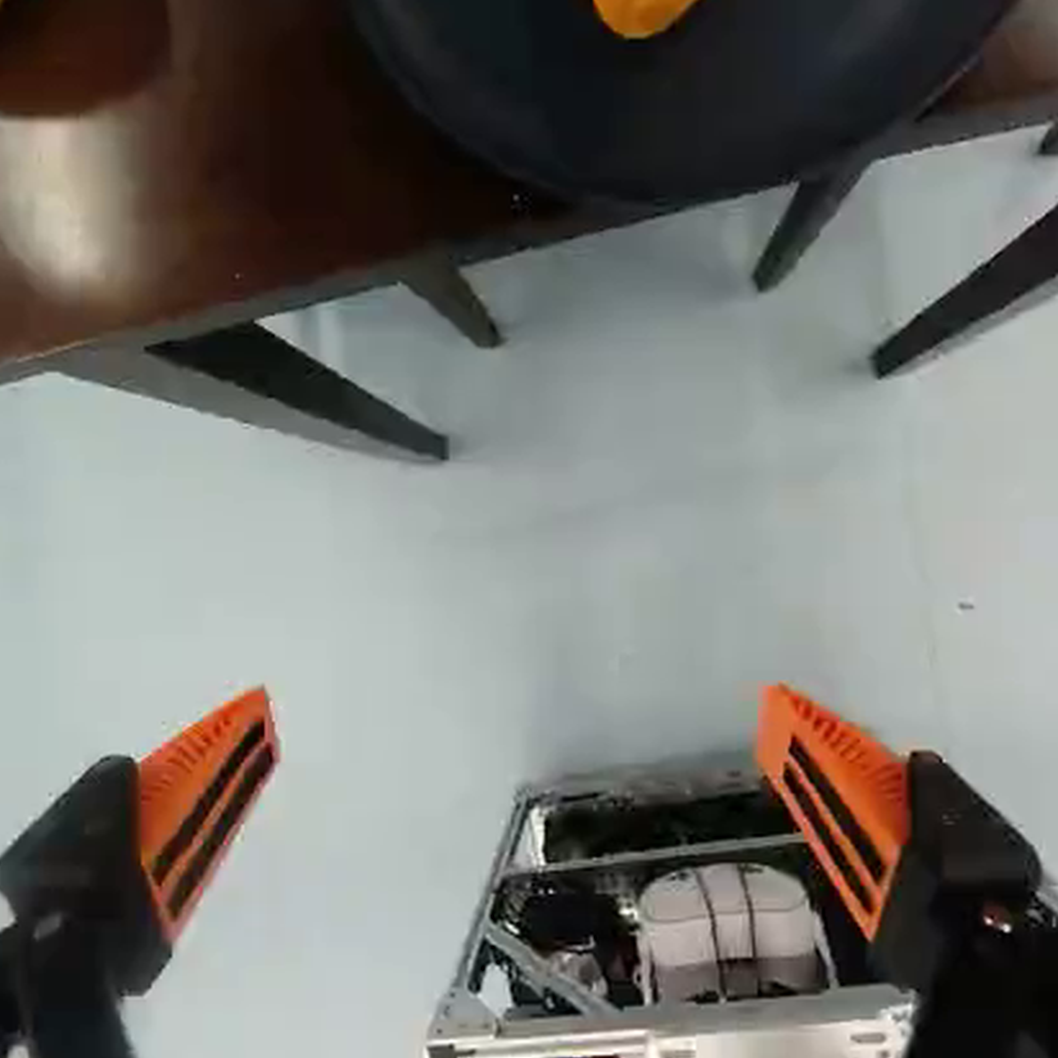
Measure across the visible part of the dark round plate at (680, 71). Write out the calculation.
Physical size ≈ 18.7 cm
Edges: (389, 71), (961, 71)
Size in pixels = 961 - 389 = 572 px
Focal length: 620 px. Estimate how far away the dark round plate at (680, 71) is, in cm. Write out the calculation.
Distance from the camera = focal length × physical size / size in pixels = 620 × 18.7 / 572 = 20.3 cm
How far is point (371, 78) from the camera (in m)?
0.239
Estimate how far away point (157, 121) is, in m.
0.254
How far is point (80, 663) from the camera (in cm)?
107.9
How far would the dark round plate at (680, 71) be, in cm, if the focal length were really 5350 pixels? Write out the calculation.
Distance from the camera = focal length × physical size / size in pixels = 5350 × 18.7 / 572 = 174.9 cm
